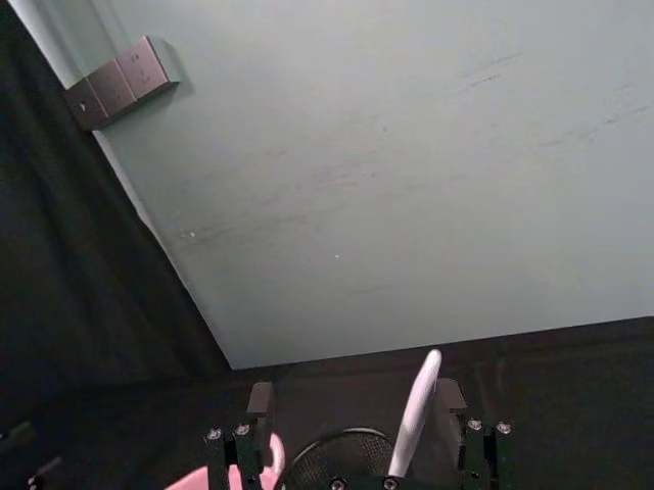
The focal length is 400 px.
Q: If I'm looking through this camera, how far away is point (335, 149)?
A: Point (335, 149) sits about 76.0 cm away.
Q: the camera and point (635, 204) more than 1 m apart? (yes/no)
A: No
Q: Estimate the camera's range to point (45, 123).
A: Depth: 84.0 cm.
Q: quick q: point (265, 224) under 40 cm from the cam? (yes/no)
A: No
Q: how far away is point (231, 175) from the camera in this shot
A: 85.1 cm, roughly.
